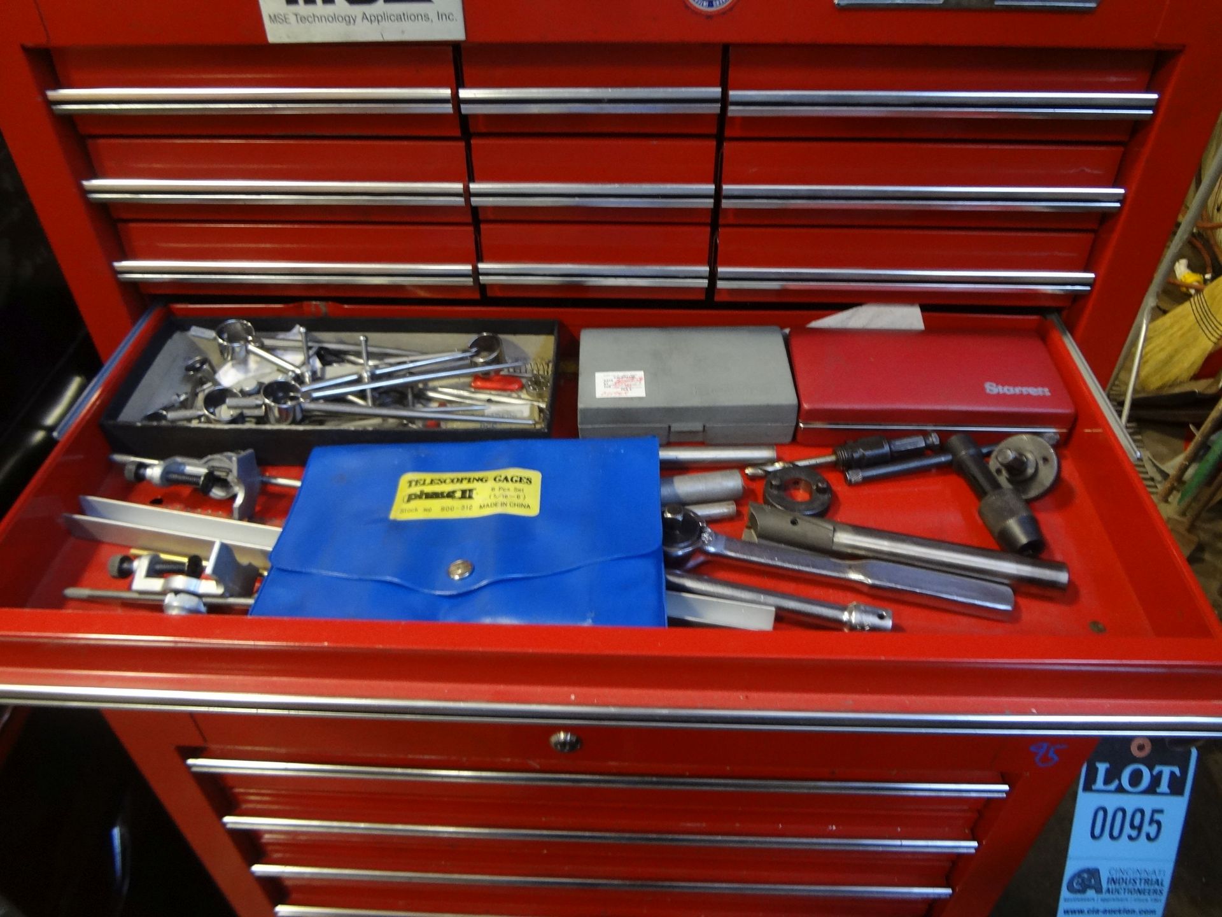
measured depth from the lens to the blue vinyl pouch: 608 mm
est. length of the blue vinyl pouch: 214 mm
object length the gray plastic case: 136 mm
